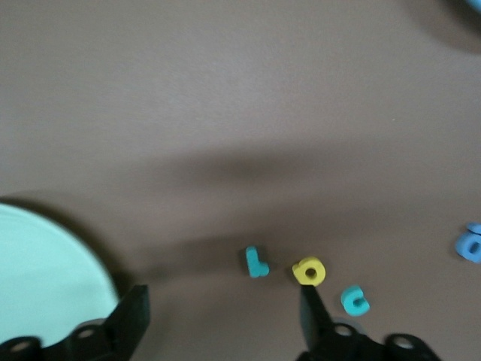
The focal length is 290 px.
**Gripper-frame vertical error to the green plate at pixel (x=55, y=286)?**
The up/down offset of the green plate at pixel (x=55, y=286) from the tool axis, in the gripper frame, is 2.8 centimeters down.

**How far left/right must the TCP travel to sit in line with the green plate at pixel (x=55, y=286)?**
14.3 centimeters to the left, approximately.

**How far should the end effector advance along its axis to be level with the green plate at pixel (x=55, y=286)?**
The green plate at pixel (x=55, y=286) is 7.1 centimeters ahead.

